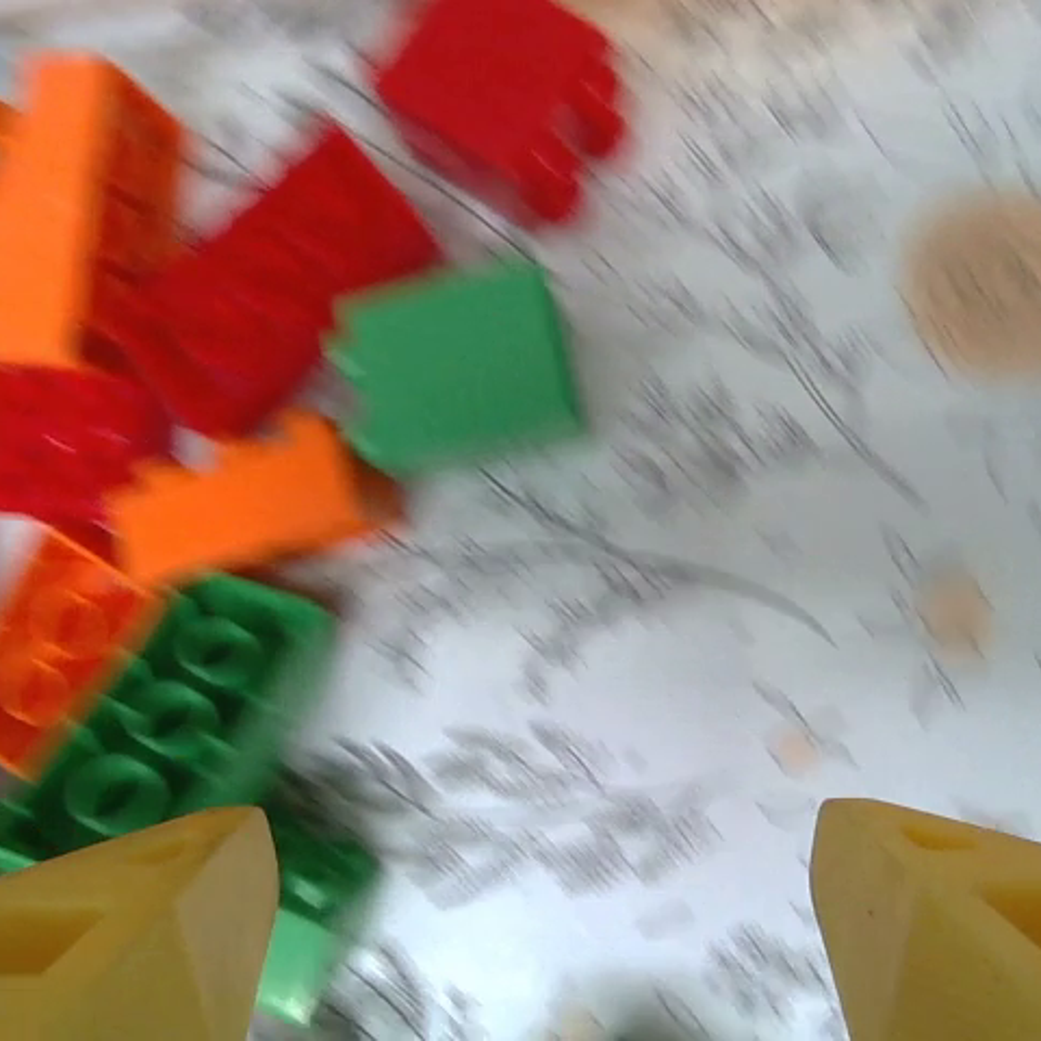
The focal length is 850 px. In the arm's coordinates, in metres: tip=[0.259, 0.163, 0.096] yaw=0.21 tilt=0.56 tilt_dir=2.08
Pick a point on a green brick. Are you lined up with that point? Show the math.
Green brick: pixel (159, 729)
Going straight down, the gripper lands at: (614, 728)
Offset right in the picture ≈ -0.080 m
Offset up in the picture ≈ 0.005 m
Picture right, in the arm's axes = (cos(yaw), sin(yaw)) = (cos(0.21), sin(0.21)) = (0.978, 0.208)
Picture up, in the arm's axes = (-sin(yaw), cos(yaw)) = (-0.208, 0.978)
Move = offset right × picture right + offset up × picture up = -0.080 × (0.978, 0.208) + 0.005 × (-0.208, 0.978) = (-0.079, -0.012) m
Target = tip + move = (0.259, 0.163) + (-0.079, -0.012) = (0.180, 0.151) m
Distance to move = √((-0.079)² + (-0.012)²) = 0.080 m
Lined up (within 0.02 m)? 0.080 ≥ 0.02, so no
